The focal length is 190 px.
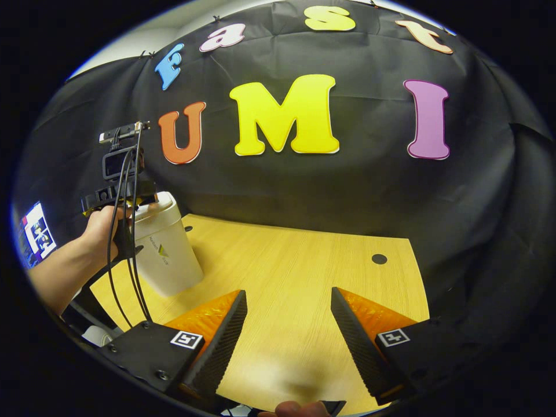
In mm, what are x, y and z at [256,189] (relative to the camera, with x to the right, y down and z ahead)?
(-83, -84, 695)

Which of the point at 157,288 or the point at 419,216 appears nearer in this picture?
the point at 157,288

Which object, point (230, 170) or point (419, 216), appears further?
point (230, 170)

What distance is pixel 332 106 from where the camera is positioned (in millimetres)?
455

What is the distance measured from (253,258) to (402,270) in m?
0.504

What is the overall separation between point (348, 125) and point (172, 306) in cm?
79.5

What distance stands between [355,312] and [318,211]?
571mm

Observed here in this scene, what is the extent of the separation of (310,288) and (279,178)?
0.419 metres

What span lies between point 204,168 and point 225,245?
372 mm

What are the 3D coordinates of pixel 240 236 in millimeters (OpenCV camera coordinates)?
(-158, 131, 747)

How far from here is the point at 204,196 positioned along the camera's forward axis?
0.807 metres

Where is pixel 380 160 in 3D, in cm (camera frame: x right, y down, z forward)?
(30.5, -16.9, 47.9)

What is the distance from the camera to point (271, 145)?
583mm

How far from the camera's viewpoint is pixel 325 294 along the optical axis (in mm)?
441

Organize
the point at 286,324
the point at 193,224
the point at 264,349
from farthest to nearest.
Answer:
the point at 193,224
the point at 286,324
the point at 264,349

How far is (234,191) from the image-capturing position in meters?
0.738

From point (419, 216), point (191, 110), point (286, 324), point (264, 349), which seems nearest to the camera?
point (264, 349)

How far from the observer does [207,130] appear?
24.96 inches

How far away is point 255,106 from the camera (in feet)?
1.754

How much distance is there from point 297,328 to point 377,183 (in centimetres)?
52.4

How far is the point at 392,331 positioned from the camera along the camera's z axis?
6.2 cm

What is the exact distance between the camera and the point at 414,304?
12.91 inches
